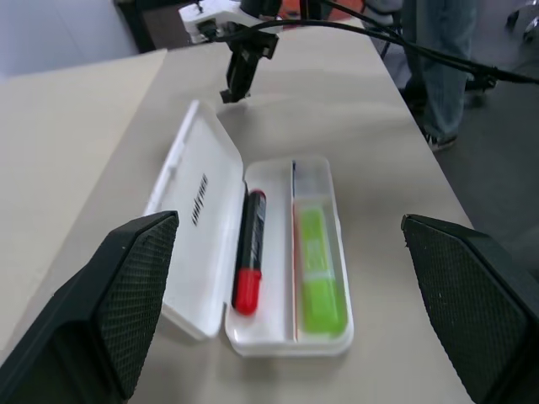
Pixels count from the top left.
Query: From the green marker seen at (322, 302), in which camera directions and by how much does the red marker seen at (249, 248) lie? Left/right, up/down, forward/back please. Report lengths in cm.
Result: 4.9 centimeters to the left, then 3.0 centimeters up, then 3.4 centimeters forward
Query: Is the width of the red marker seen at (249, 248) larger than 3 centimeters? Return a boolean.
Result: false
